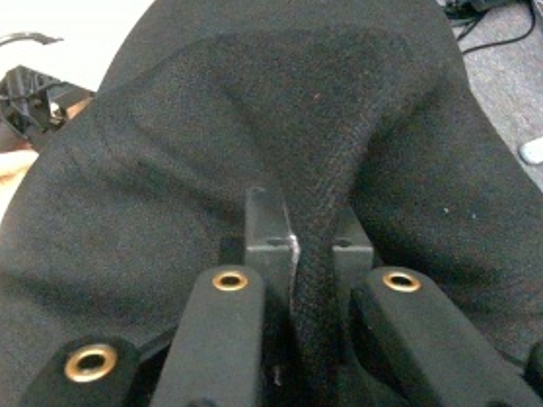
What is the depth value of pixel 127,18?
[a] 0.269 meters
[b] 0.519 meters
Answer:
b
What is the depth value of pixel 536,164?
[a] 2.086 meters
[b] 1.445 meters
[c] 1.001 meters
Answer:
b
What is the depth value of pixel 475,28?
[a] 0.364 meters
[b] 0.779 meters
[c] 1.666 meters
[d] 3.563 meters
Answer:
c
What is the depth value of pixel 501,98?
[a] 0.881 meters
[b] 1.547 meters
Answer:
b
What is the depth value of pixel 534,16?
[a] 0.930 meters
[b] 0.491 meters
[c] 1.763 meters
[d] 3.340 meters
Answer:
c
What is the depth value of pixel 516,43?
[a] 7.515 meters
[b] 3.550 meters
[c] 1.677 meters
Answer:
c
